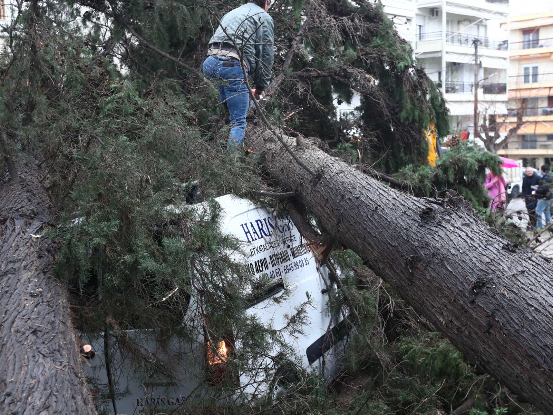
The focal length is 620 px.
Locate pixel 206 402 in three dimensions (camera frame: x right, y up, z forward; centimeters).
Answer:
(-37, -103, 323)

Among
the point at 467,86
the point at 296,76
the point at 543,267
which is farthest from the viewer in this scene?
the point at 467,86

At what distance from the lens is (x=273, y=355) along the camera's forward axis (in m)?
3.47

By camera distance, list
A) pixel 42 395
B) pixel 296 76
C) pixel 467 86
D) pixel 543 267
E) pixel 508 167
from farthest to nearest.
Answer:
pixel 467 86 > pixel 508 167 > pixel 296 76 > pixel 543 267 > pixel 42 395

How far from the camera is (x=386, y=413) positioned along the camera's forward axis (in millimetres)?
3577

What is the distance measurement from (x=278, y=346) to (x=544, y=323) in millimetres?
1406

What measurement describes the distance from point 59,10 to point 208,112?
1651mm

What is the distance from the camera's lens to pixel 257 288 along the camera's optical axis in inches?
138

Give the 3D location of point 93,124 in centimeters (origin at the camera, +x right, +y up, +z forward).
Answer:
(-117, 53, 389)

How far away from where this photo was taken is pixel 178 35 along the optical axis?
6031mm

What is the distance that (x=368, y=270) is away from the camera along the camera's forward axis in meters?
4.88

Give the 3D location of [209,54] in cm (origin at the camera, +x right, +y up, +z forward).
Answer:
(-58, 133, 534)

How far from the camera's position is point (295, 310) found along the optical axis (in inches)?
150

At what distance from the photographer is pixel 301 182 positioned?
4.44 metres

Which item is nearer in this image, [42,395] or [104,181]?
[42,395]

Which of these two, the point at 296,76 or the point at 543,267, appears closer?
the point at 543,267

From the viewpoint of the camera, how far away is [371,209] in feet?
12.6

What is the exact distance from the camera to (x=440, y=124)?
7194mm

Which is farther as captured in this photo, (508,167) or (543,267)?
(508,167)

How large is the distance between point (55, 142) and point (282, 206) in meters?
1.63

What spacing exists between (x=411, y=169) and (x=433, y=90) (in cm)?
143

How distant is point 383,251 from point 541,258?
0.85 metres

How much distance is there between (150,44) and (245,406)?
3.90m
